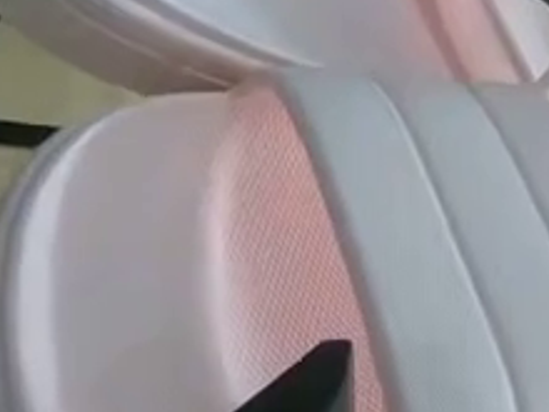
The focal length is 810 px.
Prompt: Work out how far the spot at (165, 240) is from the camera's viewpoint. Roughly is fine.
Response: 5 inches from the camera.

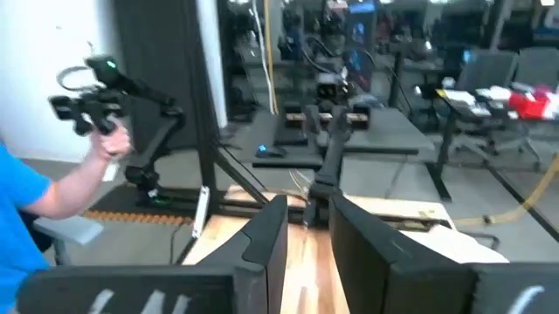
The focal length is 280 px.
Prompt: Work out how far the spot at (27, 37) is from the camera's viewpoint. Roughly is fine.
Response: 96 inches from the camera.

